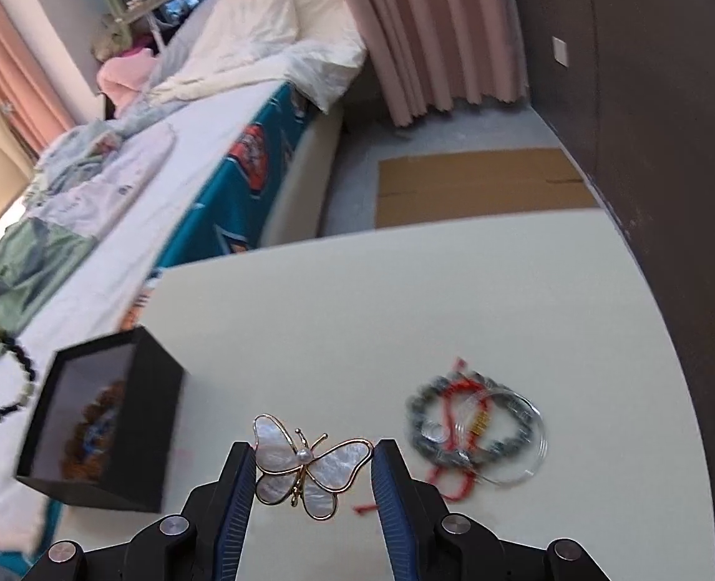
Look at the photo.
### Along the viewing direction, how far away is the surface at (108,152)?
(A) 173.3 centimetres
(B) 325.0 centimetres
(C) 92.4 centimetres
(C)

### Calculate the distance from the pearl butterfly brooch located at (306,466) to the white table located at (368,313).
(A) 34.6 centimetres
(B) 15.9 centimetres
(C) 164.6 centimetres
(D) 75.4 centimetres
(B)

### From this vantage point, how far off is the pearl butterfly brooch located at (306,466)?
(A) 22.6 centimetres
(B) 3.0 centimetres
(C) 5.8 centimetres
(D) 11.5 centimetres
(D)

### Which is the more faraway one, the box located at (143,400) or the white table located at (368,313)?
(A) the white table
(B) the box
(A)

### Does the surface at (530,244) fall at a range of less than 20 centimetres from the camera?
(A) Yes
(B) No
(B)

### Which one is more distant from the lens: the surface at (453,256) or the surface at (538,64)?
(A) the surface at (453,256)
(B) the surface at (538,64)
(B)

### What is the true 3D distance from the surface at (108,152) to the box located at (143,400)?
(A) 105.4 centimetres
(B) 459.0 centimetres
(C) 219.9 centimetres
(A)

